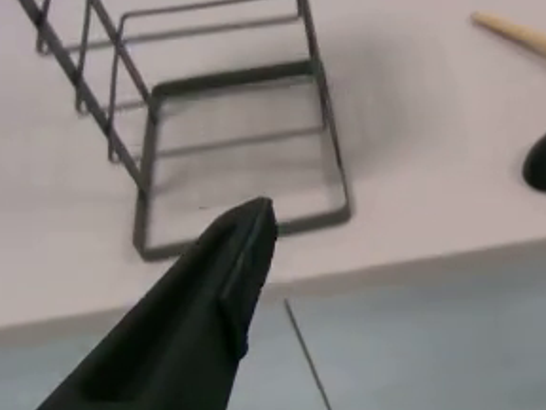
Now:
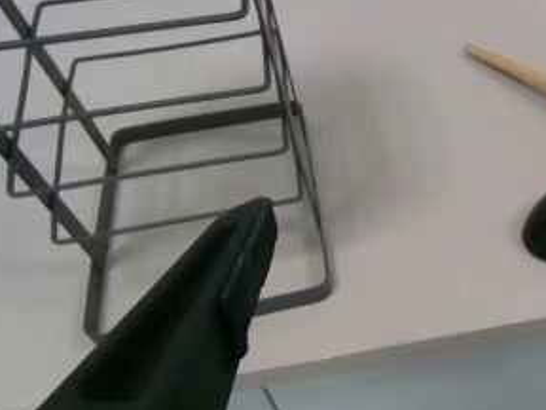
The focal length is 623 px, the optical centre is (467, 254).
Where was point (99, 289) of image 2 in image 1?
[144, 215]
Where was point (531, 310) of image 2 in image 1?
[529, 231]
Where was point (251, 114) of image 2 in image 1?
[280, 71]
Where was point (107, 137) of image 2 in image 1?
[149, 89]
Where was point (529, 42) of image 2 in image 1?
[532, 11]
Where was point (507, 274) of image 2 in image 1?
[507, 203]
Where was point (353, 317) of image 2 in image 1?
[370, 238]
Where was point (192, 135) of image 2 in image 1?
[223, 90]
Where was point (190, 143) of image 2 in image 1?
[222, 96]
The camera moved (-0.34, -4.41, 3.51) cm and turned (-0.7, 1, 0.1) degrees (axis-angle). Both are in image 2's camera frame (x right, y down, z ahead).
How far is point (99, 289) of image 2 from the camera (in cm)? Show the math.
Match in image 1: (144, 215)
Lens distortion: small
Without the rotation = (144, 215) rotated by (0.7, -1, -0.1) degrees = (130, 208)
Parallax in y = 208 - 289 = -81 px
Pixels from centre = 208 - 254 = -46 px
Depth = (focal length × move down - pixels from centre × move ahead) / parallax = (623 × (-4.41) - (-46) × 3.51) / (-81) = (-2747.43 - (-161.46)) / (-81) = -2585.97 / (-81) = 31.9 cm
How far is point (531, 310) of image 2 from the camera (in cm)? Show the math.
Match in image 1: (529, 231)
Lens distortion: small
Without the rotation = (529, 231) rotated by (0.7, -1, -0.1) degrees = (518, 223)
Parallax in y = 223 - 310 = -87 px
Pixels from centre = 223 - 254 = -31 px
Depth = (focal length × move down - pixels from centre × move ahead) / parallax = (623 × (-4.41) - (-31) × 3.51) / (-87) = (-2747.43 - (-108.81)) / (-87) = -2638.62 / (-87) = 30.3 cm
